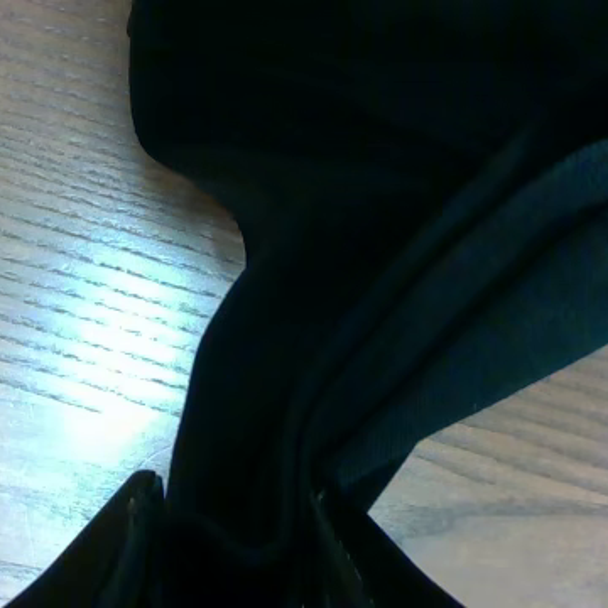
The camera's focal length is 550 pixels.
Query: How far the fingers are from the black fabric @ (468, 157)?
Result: Around 112 mm
